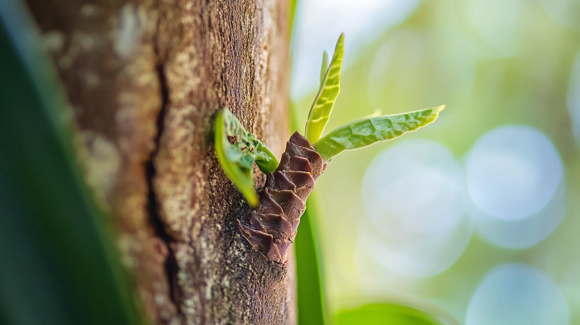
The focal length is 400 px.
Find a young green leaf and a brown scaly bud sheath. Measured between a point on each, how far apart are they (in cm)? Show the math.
Young green leaf: pixel (373, 130), depth ≈ 6.9 cm
Brown scaly bud sheath: pixel (283, 199), depth ≈ 6.7 cm
Gap across the image ≈ 1.9 cm
Depth gap = 6.9 - 6.7 = 0.2 cm
Straight-line distance = √(gap across the image² + depth gap²) = √(1.9² + 0.2²) = 1.9 cm
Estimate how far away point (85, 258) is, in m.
0.042
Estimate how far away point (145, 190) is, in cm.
4.9
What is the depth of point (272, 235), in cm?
6.6
